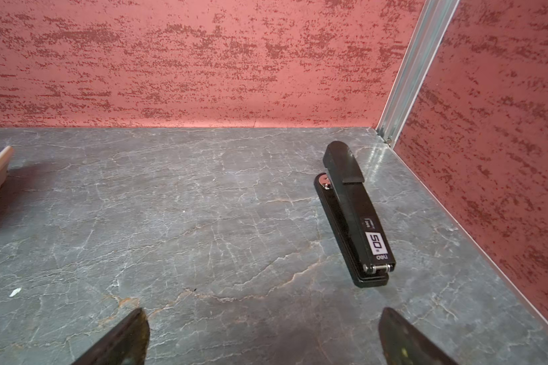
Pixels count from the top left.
Question: Are both of these false from the camera's view: 'the black stapler is right of the gripper' and 'the gripper is left of the black stapler'?
Answer: no

Question: Would you disagree or agree with calling it a mistake to say the black stapler is right of the gripper from the camera's view?
Answer: disagree

